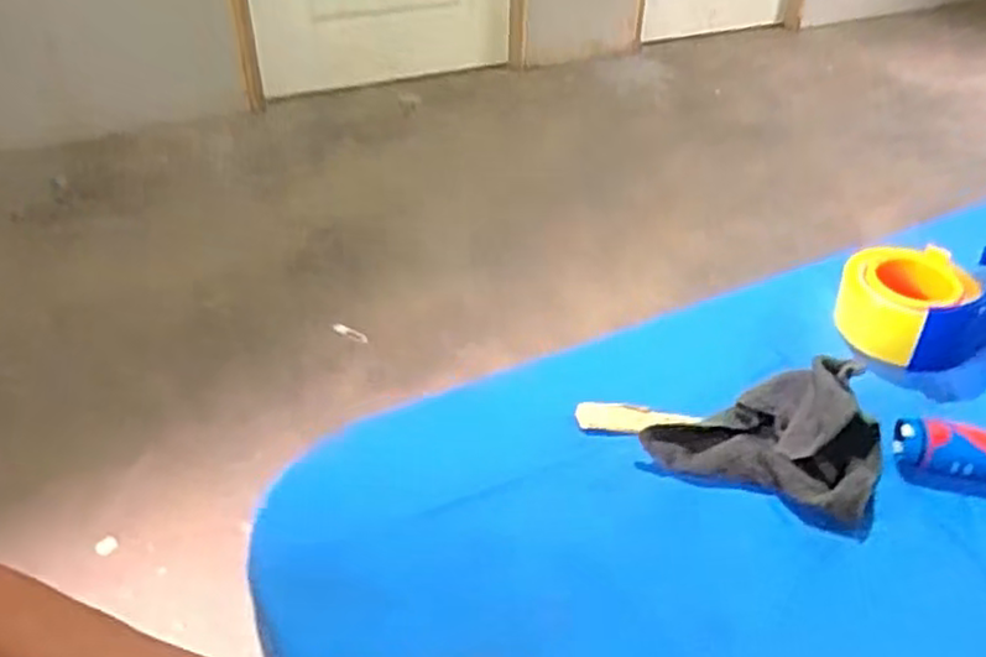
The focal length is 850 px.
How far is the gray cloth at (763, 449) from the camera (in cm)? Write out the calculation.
Opposite edges: (640, 443), (882, 445)
Actual size ≈ 15.8 cm
Apparent size = √((882 - 640)² + (445 - 443)²) = 242 px
Depth = focal length × actual size / apparent size = 850 × 15.8 / 242 = 55.5 cm
